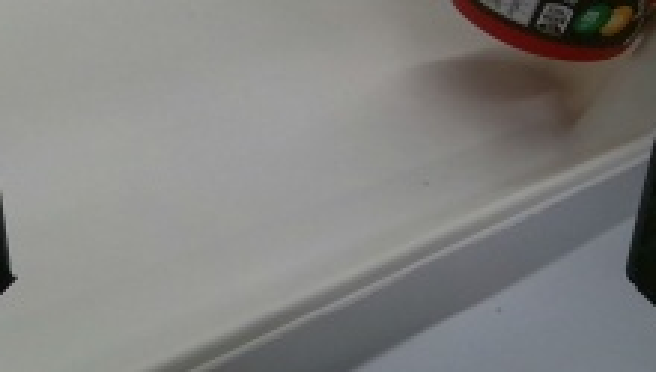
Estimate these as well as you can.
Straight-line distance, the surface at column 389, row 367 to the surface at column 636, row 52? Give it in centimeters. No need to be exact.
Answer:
13 cm
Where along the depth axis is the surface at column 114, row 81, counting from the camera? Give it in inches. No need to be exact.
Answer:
9 in
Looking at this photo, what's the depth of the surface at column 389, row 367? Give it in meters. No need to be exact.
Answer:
0.17 m
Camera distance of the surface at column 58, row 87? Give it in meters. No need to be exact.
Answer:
0.21 m
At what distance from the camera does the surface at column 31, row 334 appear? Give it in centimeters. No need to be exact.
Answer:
15 cm
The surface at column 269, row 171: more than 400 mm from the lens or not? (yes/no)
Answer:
no
